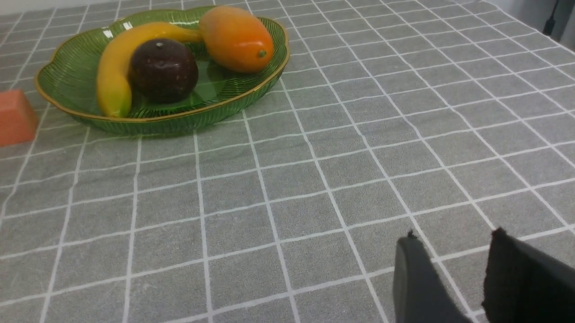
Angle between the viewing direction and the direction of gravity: 50 degrees
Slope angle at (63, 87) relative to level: 55 degrees
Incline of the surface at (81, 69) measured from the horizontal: 45 degrees
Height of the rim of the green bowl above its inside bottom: 1.6 inches
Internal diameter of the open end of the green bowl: 9.1 inches
